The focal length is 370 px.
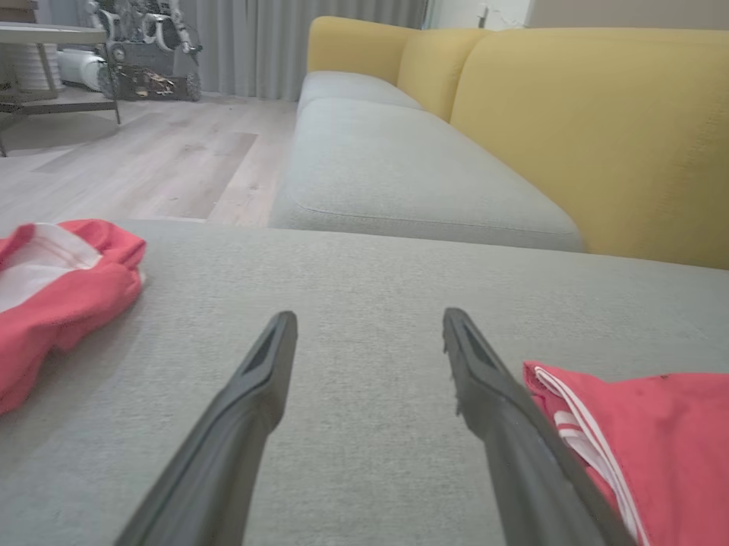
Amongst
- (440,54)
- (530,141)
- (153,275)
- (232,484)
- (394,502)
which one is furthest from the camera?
(440,54)

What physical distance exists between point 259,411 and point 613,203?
2.523ft

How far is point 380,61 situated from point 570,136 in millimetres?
2126

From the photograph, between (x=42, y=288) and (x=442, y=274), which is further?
(x=442, y=274)

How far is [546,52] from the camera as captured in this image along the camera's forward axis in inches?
36.60

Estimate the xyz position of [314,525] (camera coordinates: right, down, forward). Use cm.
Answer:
(-2.3, 11.7, 16.5)

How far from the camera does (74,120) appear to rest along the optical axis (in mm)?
2028

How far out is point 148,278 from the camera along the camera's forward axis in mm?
311

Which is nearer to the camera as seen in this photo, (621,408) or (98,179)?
(621,408)

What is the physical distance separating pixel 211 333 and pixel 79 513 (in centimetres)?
12.4

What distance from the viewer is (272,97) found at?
342.8cm

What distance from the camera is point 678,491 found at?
0.183m

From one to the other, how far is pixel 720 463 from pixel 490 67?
4.212ft

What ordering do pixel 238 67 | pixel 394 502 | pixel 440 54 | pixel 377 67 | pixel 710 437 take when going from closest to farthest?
pixel 394 502 < pixel 710 437 < pixel 440 54 < pixel 377 67 < pixel 238 67

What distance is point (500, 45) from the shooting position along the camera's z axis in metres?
1.179

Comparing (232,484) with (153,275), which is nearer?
(232,484)

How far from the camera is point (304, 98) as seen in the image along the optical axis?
1.740m

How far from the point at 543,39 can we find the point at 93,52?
3.042m

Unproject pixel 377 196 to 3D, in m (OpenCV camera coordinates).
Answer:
(0.022, -0.126, 0.620)

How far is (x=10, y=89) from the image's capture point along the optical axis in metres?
2.446

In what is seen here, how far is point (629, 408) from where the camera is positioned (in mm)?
220

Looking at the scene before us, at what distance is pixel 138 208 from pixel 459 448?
135.3cm

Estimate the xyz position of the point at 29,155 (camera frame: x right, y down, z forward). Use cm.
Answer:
(-139.6, -49.1, 151.7)
